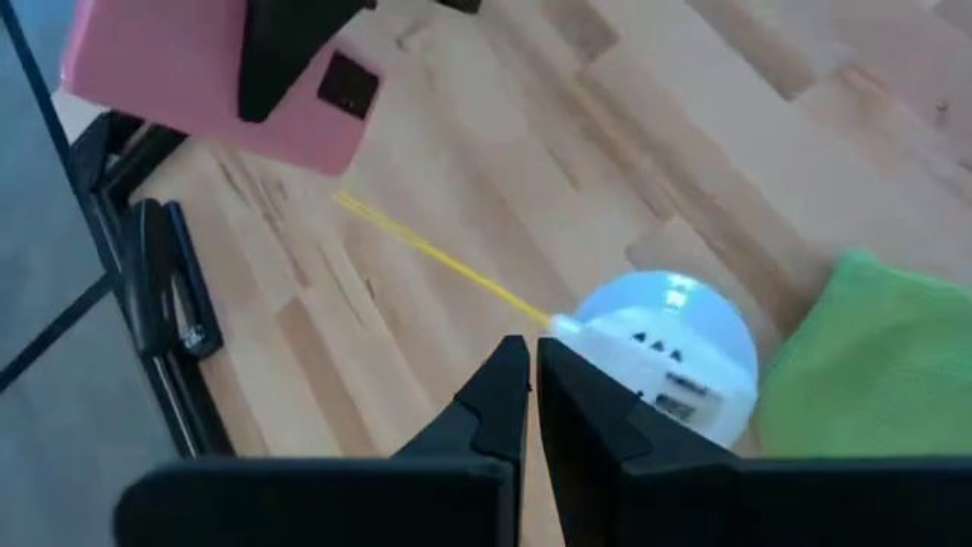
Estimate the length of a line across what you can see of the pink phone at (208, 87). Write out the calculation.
Real span ~ 14.8 cm
Opposite edges: (66, 87), (378, 87)
Apparent span = 378 - 66 = 312 px
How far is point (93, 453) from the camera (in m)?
1.65
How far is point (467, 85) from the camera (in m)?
0.38
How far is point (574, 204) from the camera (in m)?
0.34
